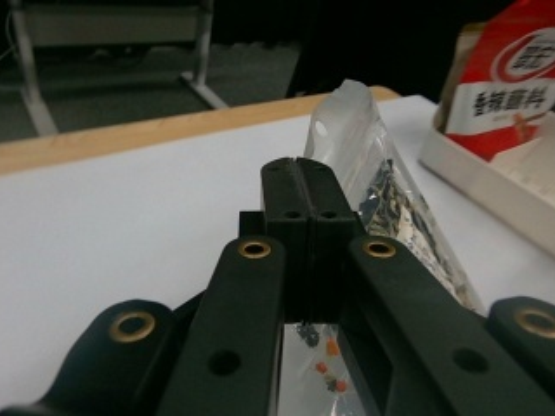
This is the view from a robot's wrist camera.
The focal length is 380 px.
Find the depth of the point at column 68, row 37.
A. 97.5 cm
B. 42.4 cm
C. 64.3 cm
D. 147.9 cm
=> D
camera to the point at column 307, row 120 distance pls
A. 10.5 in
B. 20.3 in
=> B
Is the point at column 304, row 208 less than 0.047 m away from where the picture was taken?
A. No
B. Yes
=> A
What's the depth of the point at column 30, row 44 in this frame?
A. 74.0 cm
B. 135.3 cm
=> B
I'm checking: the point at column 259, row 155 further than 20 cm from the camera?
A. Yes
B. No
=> A
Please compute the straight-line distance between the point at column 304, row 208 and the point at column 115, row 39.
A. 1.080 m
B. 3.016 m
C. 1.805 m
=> C
